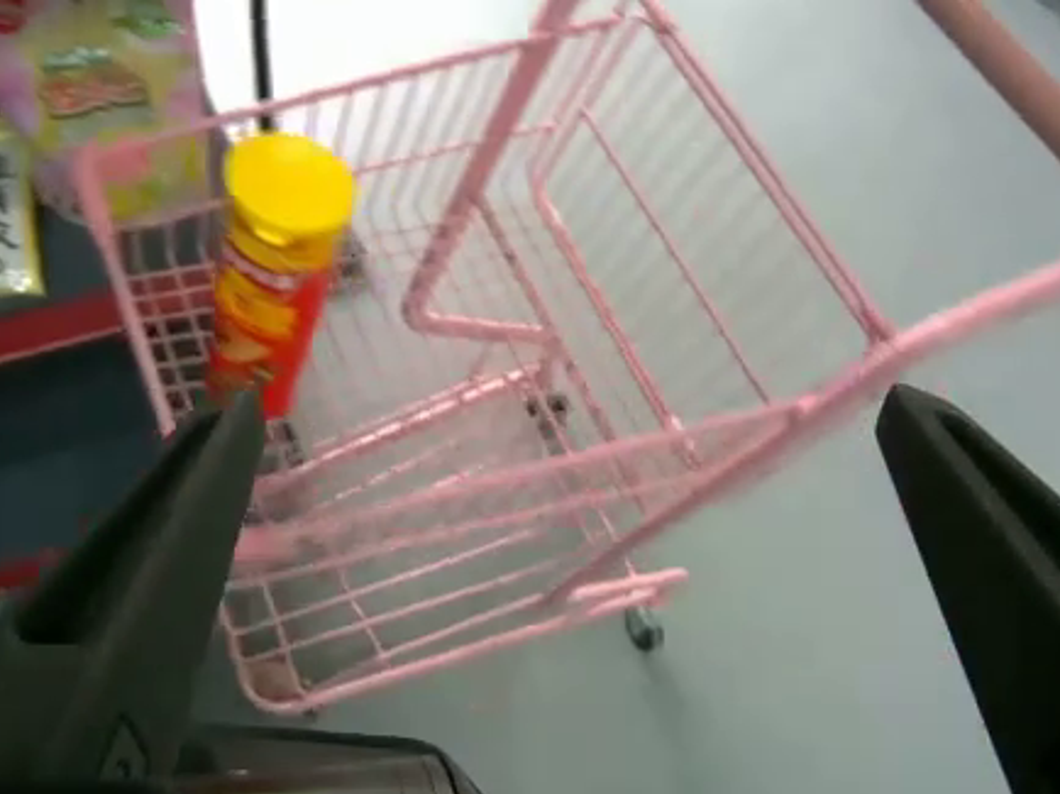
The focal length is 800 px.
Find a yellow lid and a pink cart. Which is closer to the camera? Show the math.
Yellow lid: at (289, 179), depth ≈ 41.7 cm
Pink cart: at (646, 294), depth ≈ 159.5 cm
Comparison: 41.7 < 159.5
Closer: yellow lid
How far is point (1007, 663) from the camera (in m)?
0.09
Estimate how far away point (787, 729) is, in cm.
120.2
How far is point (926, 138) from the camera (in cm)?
221.1
